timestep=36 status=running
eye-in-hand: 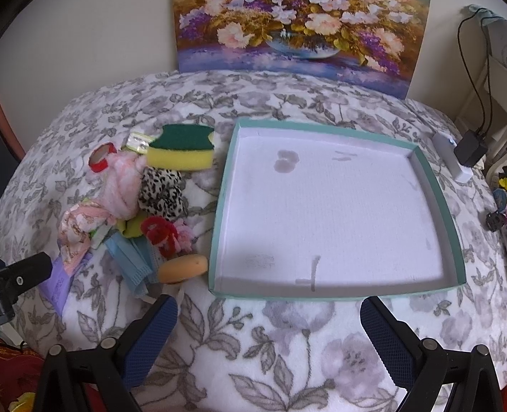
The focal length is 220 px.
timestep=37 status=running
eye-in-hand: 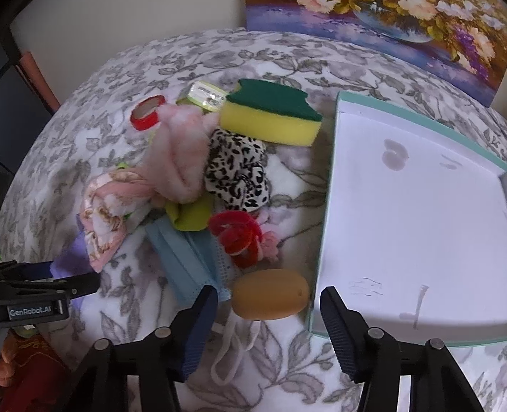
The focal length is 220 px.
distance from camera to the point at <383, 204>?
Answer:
0.171m
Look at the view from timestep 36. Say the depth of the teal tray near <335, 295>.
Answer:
0.195m
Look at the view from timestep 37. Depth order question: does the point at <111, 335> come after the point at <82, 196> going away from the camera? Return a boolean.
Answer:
False
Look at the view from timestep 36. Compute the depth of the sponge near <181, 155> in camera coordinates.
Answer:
0.229m
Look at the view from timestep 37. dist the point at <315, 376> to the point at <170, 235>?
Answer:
0.150m
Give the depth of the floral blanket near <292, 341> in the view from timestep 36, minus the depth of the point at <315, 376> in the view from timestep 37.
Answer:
0.054m
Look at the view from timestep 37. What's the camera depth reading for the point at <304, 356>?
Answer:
0.128m
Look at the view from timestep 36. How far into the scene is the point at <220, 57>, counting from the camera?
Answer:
0.460m
